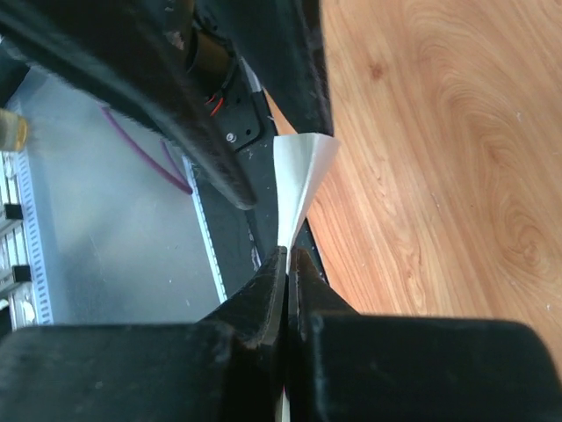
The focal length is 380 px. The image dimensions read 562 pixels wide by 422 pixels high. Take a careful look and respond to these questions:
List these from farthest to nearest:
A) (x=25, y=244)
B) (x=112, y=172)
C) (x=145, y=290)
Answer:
(x=25, y=244) > (x=112, y=172) > (x=145, y=290)

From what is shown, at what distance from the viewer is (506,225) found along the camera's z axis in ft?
0.938

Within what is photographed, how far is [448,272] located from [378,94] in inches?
6.66

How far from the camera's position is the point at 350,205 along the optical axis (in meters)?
0.353

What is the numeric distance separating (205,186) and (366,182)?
0.632 ft

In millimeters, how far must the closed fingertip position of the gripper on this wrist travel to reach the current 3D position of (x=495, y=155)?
232

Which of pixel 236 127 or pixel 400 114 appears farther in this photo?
pixel 236 127

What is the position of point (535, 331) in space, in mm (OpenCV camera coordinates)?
(188, 88, 273)

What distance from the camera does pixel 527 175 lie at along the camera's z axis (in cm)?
28.0

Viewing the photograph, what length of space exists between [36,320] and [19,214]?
7.32 inches

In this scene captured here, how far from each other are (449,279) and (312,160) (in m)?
0.241

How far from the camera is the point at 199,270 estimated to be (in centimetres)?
44.0

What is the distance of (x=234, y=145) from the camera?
41.8 cm

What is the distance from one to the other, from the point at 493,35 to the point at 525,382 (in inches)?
13.52

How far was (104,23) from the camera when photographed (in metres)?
0.066

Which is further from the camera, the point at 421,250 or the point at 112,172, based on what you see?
the point at 112,172

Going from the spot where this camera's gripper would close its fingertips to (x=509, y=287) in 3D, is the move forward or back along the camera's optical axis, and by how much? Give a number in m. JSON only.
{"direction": "forward", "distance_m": 0.133}

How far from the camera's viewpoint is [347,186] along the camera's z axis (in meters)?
0.357

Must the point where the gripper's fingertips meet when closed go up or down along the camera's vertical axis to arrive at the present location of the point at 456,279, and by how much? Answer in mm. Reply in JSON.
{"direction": "down", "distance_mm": 38}

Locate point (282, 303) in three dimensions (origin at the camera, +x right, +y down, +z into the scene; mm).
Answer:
(0, 22, 89)

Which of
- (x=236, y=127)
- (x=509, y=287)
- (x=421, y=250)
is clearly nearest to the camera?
(x=509, y=287)

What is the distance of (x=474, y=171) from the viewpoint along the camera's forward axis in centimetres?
30.0

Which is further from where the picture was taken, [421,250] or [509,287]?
[421,250]

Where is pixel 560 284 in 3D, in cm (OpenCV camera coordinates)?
(20.2, 5.3, 26.6)

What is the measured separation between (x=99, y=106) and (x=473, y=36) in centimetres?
50.1

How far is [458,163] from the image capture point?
30.6cm

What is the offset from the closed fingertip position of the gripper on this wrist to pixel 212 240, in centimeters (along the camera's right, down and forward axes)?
(-7.4, 1.6, 28.2)
